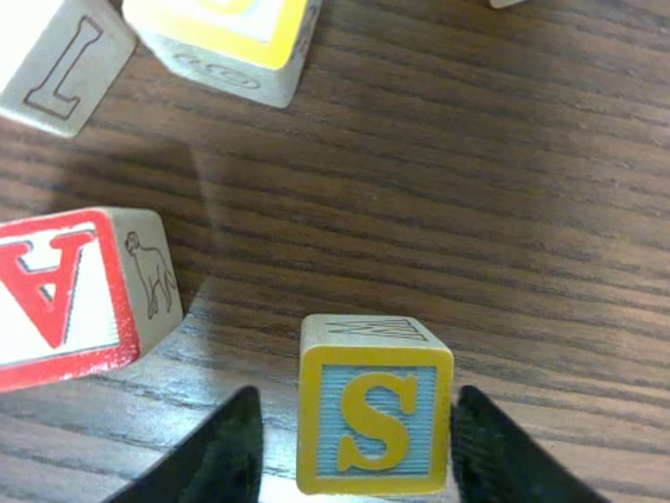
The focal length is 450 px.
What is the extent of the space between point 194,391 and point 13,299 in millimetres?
48

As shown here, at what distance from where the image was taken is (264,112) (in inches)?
4.37

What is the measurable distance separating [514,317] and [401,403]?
0.050 meters

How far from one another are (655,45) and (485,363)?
0.097 metres

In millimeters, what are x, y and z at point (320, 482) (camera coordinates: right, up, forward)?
(-3, -44, 86)

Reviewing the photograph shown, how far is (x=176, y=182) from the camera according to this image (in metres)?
0.111

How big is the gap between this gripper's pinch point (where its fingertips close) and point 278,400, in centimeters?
2.7

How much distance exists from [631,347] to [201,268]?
0.386ft

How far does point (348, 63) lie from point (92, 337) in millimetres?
83

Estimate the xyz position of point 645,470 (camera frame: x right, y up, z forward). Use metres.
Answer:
(0.089, -0.063, 0.125)

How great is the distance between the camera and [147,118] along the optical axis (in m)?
0.109

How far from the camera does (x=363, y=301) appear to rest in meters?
0.116

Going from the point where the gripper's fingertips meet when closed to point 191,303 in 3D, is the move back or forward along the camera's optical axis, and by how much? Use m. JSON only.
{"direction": "forward", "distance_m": 0.018}

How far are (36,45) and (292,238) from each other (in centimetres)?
6.2

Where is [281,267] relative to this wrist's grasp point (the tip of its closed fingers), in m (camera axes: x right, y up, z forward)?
(-0.016, 0.030, 0.019)

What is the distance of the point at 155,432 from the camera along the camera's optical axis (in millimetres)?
114

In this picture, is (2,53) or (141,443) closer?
(2,53)

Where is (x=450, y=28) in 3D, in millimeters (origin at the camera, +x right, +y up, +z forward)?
(29, 56, 113)

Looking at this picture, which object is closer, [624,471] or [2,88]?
[2,88]

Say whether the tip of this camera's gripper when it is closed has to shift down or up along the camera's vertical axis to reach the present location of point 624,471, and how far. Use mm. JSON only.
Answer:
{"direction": "down", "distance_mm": 29}

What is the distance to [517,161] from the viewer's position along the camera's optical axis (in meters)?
0.116

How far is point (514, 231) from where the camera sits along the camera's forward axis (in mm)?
117

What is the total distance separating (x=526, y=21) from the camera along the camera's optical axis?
0.374 feet

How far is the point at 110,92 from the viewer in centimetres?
10.8

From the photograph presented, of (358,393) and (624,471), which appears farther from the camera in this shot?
(624,471)
